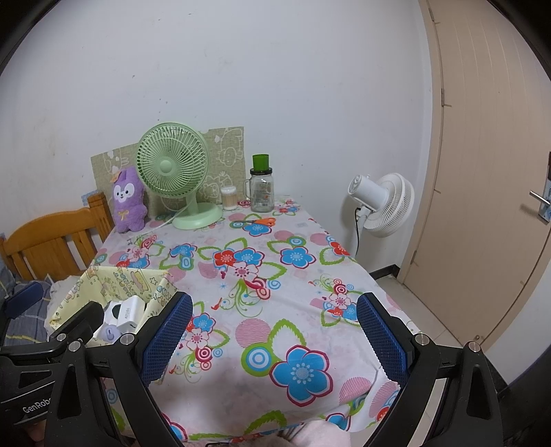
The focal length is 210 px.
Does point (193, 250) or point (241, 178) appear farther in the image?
point (241, 178)

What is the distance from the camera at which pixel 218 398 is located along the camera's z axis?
0.21 metres

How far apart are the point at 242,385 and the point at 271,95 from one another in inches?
32.07

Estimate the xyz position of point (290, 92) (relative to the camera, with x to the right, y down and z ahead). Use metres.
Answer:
(0.063, -0.528, 0.650)

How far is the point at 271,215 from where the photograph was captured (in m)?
0.68

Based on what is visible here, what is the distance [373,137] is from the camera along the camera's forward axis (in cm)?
83.0

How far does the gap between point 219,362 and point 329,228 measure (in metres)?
0.85

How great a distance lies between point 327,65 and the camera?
617 mm

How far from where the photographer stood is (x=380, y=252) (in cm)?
122.2

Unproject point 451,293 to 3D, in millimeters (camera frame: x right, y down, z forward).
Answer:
(1085, 353, 922)

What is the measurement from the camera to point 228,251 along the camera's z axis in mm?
509

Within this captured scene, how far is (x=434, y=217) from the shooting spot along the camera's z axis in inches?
38.72

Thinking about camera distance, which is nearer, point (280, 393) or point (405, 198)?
point (280, 393)

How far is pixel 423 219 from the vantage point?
107.0 centimetres

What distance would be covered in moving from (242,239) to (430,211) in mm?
1121

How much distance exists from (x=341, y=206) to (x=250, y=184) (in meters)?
0.49

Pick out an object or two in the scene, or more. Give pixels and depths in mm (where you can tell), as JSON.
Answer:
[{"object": "door", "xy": [489, 172]}, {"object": "white floor fan", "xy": [382, 203], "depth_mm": 764}]
